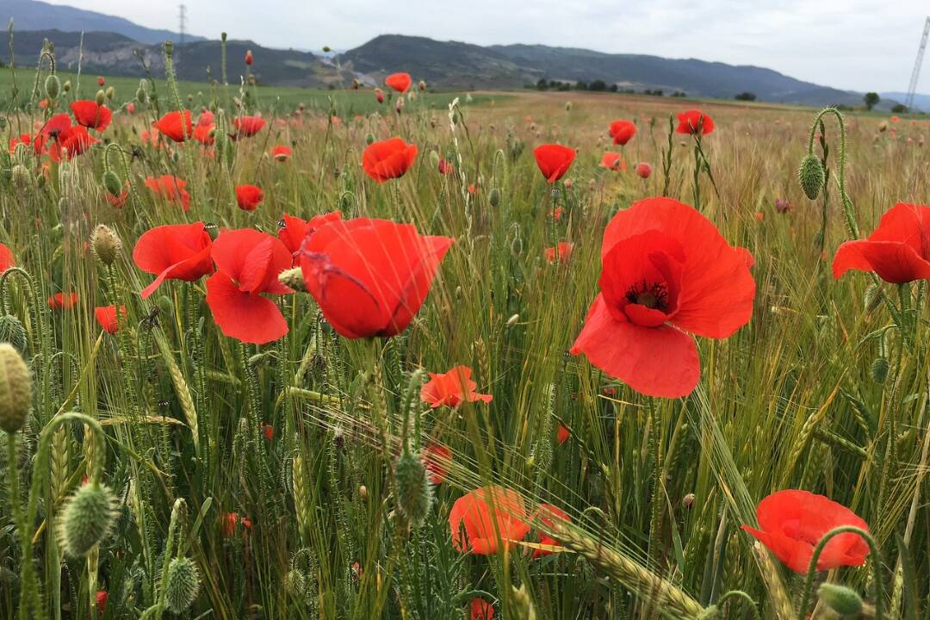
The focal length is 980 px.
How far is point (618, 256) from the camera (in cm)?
34.1
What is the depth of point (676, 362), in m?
0.33
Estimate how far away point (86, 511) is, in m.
0.29
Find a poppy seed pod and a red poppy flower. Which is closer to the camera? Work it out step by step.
Poppy seed pod: pixel (86, 518), depth ≈ 28.8 cm
Red poppy flower: pixel (664, 296), depth ≈ 36.1 cm
Depths: 28.8 < 36.1
Closer to the camera: poppy seed pod
